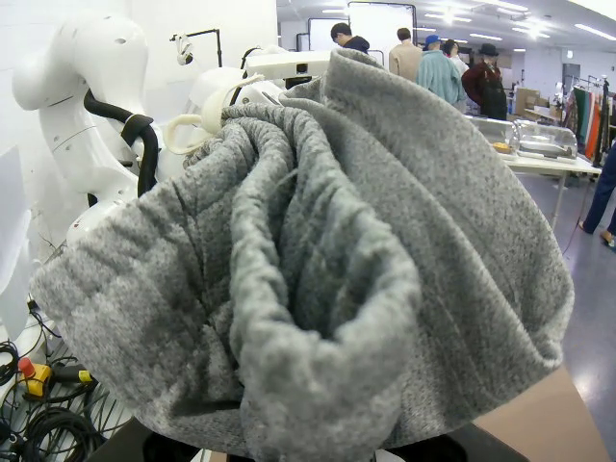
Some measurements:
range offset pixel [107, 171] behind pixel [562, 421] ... 0.2 meters
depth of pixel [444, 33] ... 4.3 meters
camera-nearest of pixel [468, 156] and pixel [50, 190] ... pixel [468, 156]
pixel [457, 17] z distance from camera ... 4.2 meters
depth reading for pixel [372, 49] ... 3.8 meters
